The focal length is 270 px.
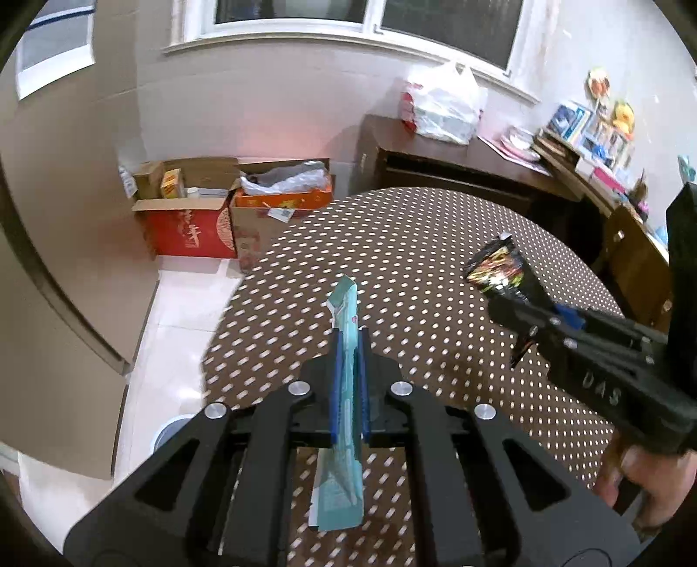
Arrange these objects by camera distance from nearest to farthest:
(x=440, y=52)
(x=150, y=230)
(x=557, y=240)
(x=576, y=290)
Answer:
(x=576, y=290) < (x=557, y=240) < (x=440, y=52) < (x=150, y=230)

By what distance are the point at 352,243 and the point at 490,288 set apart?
0.147m

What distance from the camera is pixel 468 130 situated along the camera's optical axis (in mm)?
785

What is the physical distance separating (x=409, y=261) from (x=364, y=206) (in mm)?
98

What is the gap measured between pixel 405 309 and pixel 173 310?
1.025 metres

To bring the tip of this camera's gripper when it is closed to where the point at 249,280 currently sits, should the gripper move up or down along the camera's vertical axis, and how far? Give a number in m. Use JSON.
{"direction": "up", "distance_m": 0.025}

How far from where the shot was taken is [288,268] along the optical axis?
0.769 ft

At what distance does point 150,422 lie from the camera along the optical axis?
1.925 feet

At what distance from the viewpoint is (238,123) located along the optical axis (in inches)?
35.21

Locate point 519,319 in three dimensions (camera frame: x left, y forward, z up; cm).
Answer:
(-9.4, 12.6, -2.8)

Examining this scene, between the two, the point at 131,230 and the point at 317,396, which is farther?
the point at 131,230

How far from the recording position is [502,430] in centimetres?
5.2

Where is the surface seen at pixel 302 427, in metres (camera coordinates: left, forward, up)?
(0.014, 0.064, -0.044)

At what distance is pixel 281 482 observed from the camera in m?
0.042

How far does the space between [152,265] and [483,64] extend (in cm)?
166.5

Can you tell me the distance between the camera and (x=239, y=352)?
0.171 meters

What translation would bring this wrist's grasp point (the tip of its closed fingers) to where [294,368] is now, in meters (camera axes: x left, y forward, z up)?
(0.039, 0.040, -0.033)

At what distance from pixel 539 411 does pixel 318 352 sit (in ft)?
0.643

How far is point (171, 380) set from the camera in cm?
71.3

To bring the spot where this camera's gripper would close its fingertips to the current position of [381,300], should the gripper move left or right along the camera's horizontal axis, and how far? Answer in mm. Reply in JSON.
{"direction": "right", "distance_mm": 25}

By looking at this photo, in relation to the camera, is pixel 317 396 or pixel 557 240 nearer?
pixel 317 396

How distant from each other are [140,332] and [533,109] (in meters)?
1.924

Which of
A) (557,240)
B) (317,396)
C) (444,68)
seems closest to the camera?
(317,396)

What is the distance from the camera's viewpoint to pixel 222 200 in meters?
0.896

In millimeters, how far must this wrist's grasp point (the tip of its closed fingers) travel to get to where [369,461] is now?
83

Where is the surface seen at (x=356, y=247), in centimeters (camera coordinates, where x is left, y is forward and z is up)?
(-0.5, 26.5, 2.1)

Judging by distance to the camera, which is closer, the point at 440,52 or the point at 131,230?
the point at 131,230
